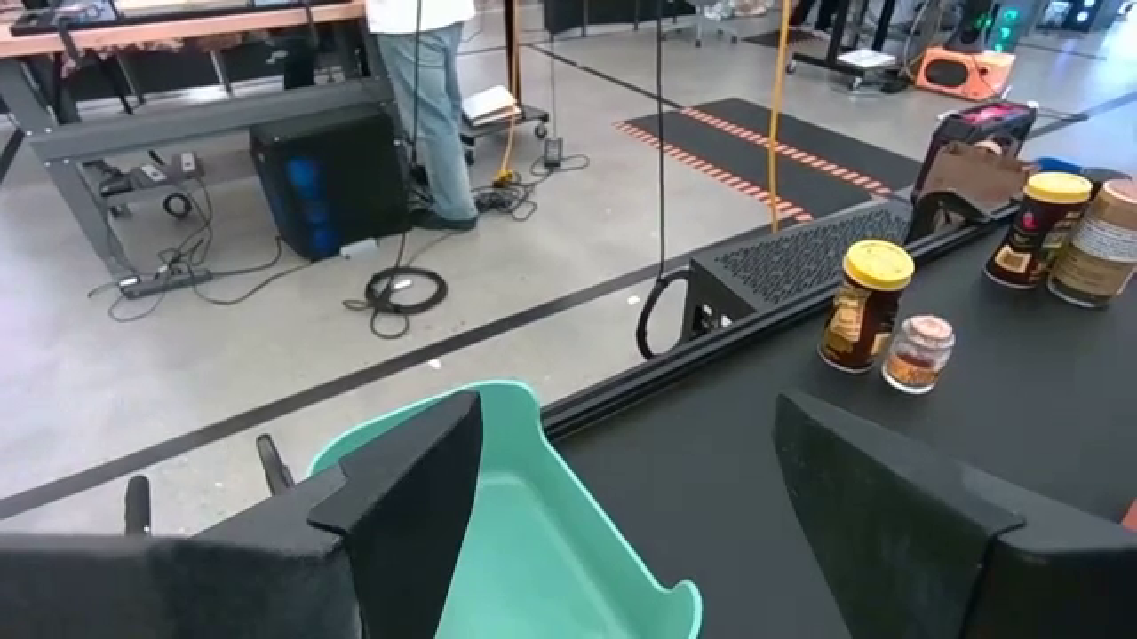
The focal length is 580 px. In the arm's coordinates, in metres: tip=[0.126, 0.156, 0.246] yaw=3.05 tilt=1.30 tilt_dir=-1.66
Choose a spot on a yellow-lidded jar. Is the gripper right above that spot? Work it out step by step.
Yellow-lidded jar: pixel (878, 265)
Spot straight below the gripper: below the image
Gap right in the image ≈ 0.226 m
Gap up in the image ≈ 0.316 m
Image right, in the arm's axes = (cos(yaw), sin(yaw)) = (cos(3.05), sin(3.05)) = (-0.996, 0.091)
Image up, in the arm's axes = (-sin(yaw), cos(yaw)) = (-0.091, -0.996)
Move = gap right × image right + gap up × image up = 0.226 × (-0.996, 0.091) + 0.316 × (-0.091, -0.996) = (-0.254, -0.294) m
Goal = tip + move = (0.126, 0.156) + (-0.254, -0.294) = (-0.128, -0.138) m
Distance to move = √((-0.254)² + (-0.294)²) = 0.389 m
Lined up (within 0.02 m)? 0.389 ≥ 0.02, so no
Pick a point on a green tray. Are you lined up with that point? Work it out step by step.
Green tray: pixel (555, 579)
Spot straight below the gripper: below the image
Gap right in the image ≈ -0.023 m
Gap up in the image ≈ 0.119 m
Image right, in the arm's axes = (cos(yaw), sin(yaw)) = (cos(3.05), sin(3.05)) = (-0.996, 0.091)
Image up, in the arm's axes = (-sin(yaw), cos(yaw)) = (-0.091, -0.996)
Move = gap right × image right + gap up × image up = -0.023 × (-0.996, 0.091) + 0.119 × (-0.091, -0.996) = (0.012, -0.121) m
Goal = tip + move = (0.126, 0.156) + (0.012, -0.121) = (0.138, 0.035) m
Distance to move = √(0.012² + (-0.121)²) = 0.122 m
Lined up (within 0.02 m)? 0.122 ≥ 0.02, so no
